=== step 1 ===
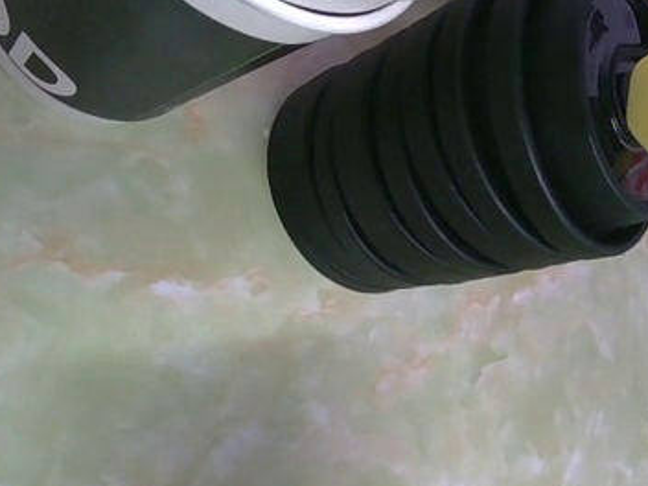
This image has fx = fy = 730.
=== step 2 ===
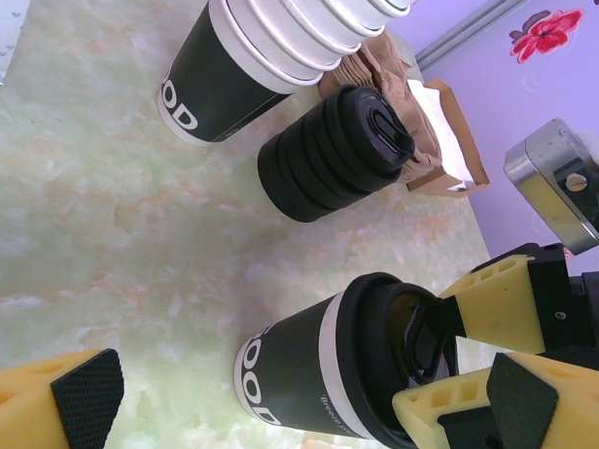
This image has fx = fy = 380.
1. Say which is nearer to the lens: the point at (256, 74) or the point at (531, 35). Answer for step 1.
the point at (531, 35)
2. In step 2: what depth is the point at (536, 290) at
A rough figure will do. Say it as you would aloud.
nineteen centimetres
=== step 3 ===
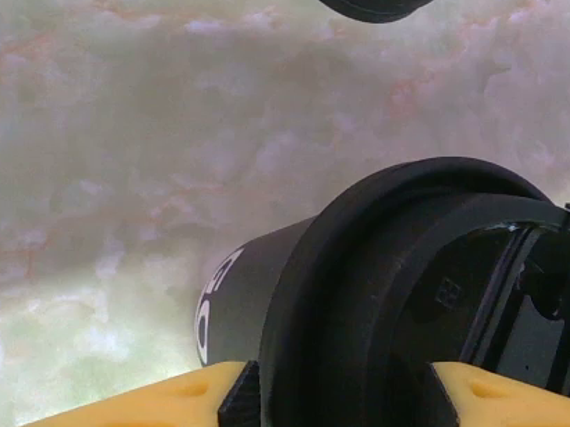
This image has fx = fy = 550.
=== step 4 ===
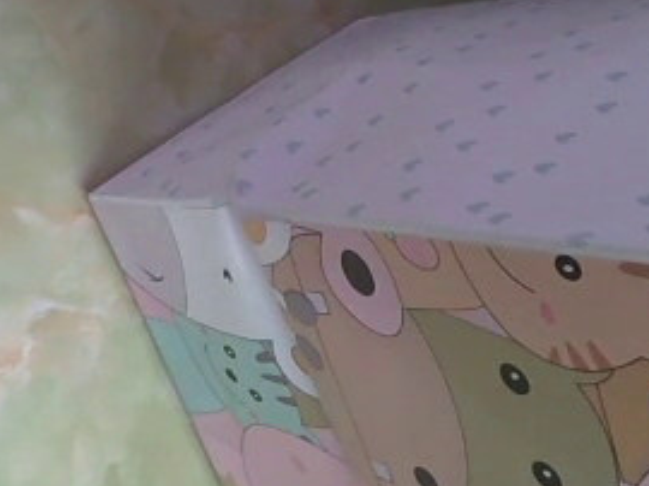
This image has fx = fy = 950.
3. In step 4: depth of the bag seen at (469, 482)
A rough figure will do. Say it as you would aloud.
eighteen centimetres
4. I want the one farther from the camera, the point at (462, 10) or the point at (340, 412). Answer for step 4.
the point at (462, 10)
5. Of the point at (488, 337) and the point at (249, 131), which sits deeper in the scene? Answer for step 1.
the point at (488, 337)
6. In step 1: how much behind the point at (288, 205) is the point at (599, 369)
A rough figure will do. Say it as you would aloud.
eleven centimetres
